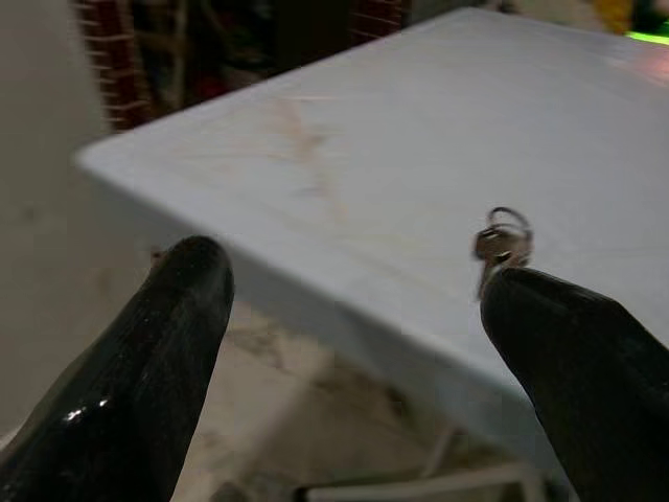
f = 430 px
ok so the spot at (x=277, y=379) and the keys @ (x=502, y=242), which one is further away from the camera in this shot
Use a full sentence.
Looking at the spot at (x=277, y=379) and the keys @ (x=502, y=242), the one further back is the spot at (x=277, y=379).

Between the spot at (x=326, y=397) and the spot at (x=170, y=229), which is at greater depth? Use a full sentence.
Between the spot at (x=326, y=397) and the spot at (x=170, y=229), the object deeper in the scene is the spot at (x=326, y=397).

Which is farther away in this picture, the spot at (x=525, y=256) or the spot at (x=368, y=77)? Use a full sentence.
Of the spot at (x=525, y=256) and the spot at (x=368, y=77), the one sitting further away is the spot at (x=368, y=77).

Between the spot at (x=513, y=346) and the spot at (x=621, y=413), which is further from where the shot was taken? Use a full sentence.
Measured from the camera, the farther of the spot at (x=621, y=413) and the spot at (x=513, y=346) is the spot at (x=513, y=346).

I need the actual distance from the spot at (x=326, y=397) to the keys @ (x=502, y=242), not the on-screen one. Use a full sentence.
The Euclidean distance from the spot at (x=326, y=397) to the keys @ (x=502, y=242) measures 763 mm.

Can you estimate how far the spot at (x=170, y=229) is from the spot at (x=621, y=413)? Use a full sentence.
The real-world distance between the spot at (x=621, y=413) and the spot at (x=170, y=229) is approximately 236 mm.

